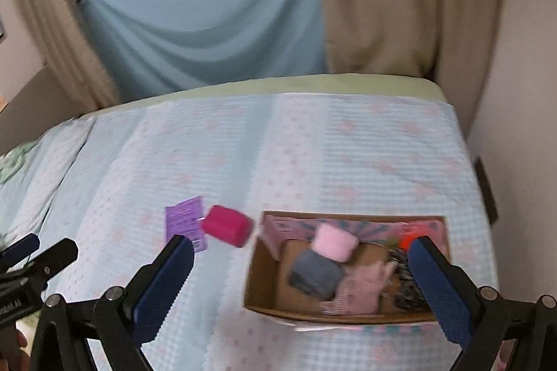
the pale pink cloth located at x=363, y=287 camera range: 34.6 cm.
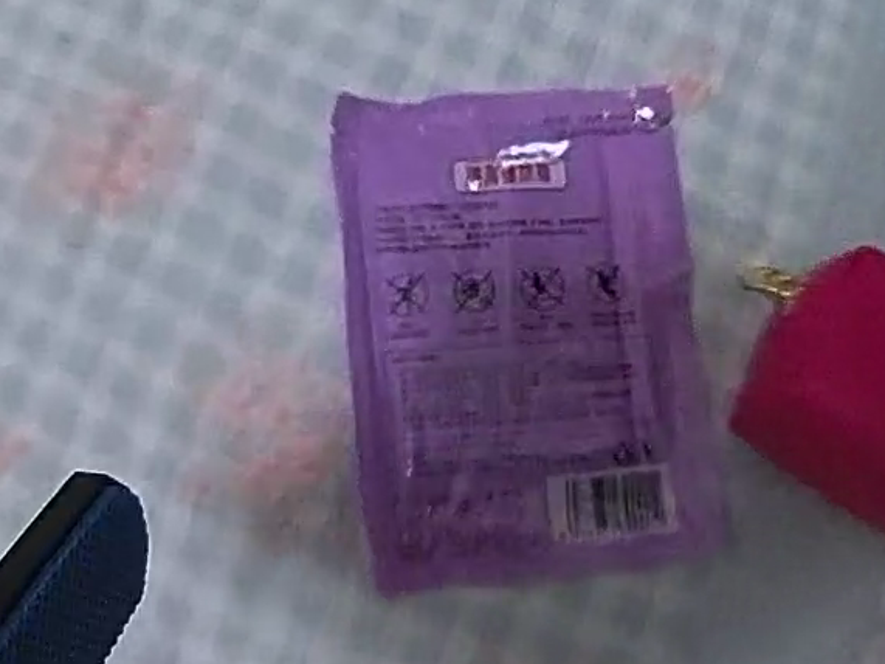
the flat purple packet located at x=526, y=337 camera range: 27.0 cm.
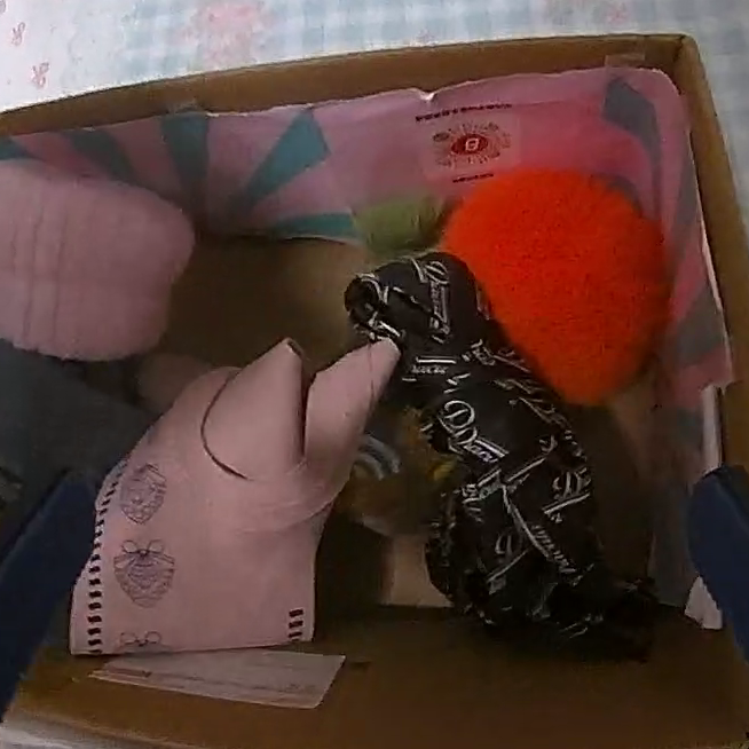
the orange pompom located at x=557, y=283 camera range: 18.4 cm.
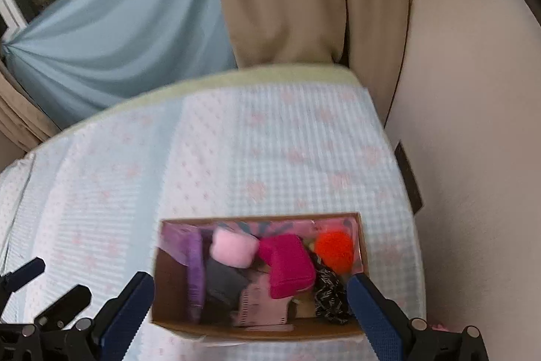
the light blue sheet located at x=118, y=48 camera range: 69.6 cm.
